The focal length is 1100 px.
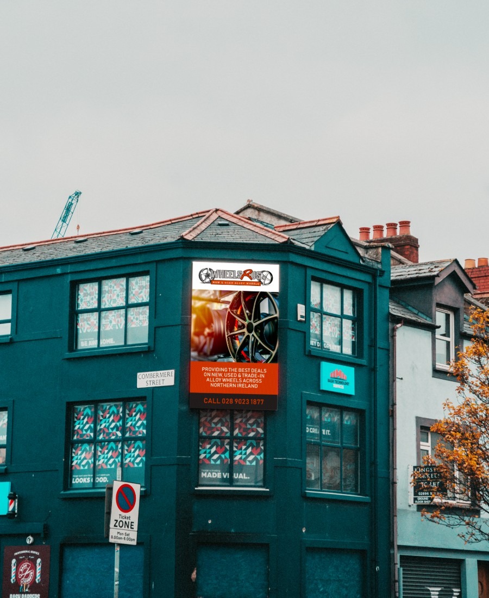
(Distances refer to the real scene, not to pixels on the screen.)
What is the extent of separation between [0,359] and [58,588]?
642 centimetres

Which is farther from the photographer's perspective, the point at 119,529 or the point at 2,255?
the point at 2,255

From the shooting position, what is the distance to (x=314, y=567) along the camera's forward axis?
89.1 ft

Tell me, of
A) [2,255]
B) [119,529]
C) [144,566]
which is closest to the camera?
[119,529]

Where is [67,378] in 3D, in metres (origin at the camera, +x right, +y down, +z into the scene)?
(-4.57, 2.04, 28.31)

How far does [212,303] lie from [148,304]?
166 cm

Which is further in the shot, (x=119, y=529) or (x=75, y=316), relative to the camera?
(x=75, y=316)

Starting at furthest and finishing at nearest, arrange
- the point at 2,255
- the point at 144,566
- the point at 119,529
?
1. the point at 2,255
2. the point at 144,566
3. the point at 119,529

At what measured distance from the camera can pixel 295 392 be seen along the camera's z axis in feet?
89.6

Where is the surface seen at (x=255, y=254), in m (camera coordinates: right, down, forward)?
(0.27, -1.13, 27.61)

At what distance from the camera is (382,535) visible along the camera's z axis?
28.7m

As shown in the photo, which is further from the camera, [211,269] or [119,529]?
[211,269]

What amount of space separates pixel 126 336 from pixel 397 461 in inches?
320

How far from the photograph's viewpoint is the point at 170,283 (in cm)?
2731

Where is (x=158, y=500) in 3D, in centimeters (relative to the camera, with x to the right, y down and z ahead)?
(-206, 481, 2627)

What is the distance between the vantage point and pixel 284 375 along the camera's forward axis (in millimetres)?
27141

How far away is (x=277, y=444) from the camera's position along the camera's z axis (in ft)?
87.5

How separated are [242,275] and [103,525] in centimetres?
698

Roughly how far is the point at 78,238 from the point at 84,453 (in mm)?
6797

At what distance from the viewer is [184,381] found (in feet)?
87.1

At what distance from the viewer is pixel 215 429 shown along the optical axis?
26734mm

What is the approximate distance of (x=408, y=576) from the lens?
98.0 feet

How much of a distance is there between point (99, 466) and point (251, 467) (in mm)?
3914
